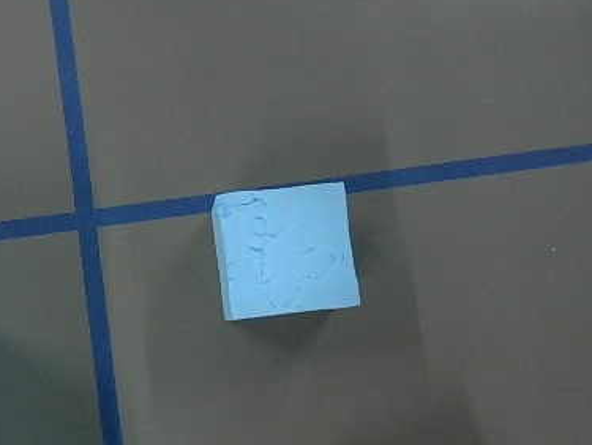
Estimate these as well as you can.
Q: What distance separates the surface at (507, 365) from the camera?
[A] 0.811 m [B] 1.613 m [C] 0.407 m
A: C
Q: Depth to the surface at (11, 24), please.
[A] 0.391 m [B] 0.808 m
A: A
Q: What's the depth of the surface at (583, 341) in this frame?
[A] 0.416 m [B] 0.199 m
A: A
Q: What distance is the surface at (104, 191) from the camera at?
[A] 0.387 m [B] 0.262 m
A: A
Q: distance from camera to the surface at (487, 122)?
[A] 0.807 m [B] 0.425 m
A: B
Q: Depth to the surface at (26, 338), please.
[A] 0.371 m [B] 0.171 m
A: A
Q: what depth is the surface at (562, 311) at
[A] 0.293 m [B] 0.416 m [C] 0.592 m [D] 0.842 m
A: B
